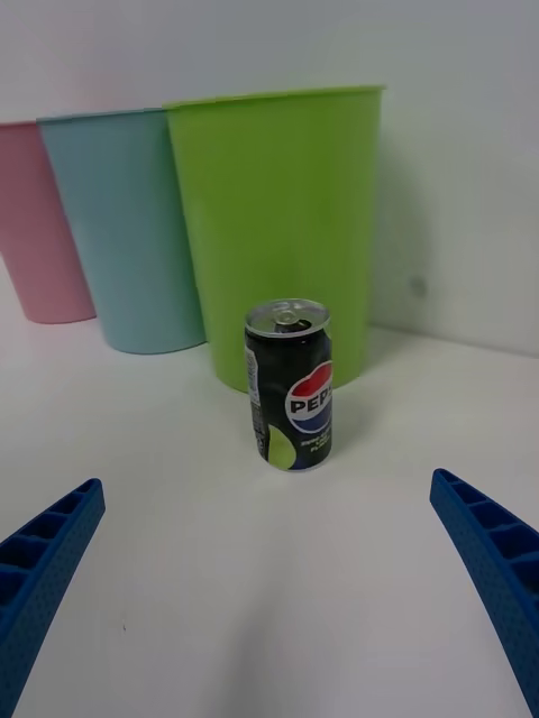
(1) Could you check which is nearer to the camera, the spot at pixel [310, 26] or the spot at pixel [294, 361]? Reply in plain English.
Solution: Between the spot at pixel [310, 26] and the spot at pixel [294, 361], the one more in the foreground is the spot at pixel [294, 361].
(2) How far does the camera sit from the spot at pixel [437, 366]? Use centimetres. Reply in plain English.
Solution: From where the picture was taken, the spot at pixel [437, 366] is about 39.9 cm away.
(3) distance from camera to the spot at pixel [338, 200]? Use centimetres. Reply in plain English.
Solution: The range from the camera to the spot at pixel [338, 200] is 30.2 cm.
